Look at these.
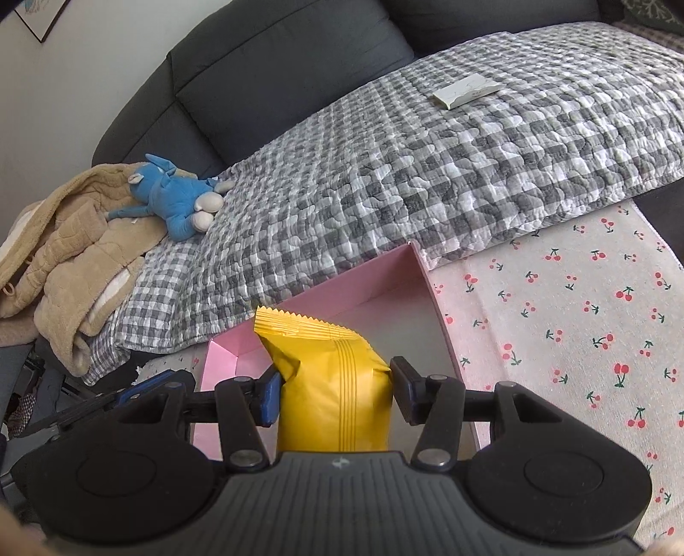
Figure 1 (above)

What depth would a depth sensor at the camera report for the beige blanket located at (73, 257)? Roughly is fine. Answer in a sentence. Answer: It's 0.66 metres away.
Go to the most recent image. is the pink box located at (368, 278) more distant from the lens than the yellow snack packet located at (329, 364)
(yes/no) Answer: Yes
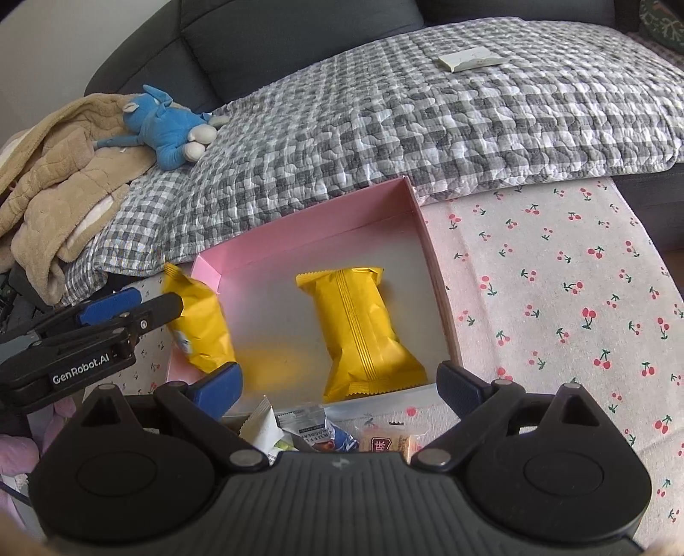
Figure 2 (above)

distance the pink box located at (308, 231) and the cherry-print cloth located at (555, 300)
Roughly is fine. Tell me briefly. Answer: Close to 0.25 metres.
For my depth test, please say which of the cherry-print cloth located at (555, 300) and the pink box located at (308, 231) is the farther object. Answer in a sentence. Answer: The pink box lies farther out.
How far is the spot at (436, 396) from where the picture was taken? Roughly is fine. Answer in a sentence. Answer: That's 0.19 metres.
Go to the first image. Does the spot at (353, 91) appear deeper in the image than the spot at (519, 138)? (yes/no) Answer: Yes
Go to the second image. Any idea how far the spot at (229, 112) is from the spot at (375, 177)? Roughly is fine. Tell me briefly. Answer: Roughly 0.54 metres in a straight line.
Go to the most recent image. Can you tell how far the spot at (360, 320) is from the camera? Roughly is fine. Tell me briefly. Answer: Looks like 0.22 metres.
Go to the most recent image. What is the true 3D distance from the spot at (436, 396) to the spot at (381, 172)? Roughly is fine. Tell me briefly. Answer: Around 0.22 metres, point to point.
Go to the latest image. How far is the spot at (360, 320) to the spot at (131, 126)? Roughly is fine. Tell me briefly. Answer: Just about 0.81 metres.
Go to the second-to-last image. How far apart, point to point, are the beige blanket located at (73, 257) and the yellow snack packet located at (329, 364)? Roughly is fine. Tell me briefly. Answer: Best guess: 0.94 metres.
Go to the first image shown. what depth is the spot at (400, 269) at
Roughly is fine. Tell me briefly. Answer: Roughly 0.29 metres from the viewpoint.
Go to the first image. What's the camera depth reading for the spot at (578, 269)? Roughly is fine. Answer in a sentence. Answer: That's 0.21 metres.
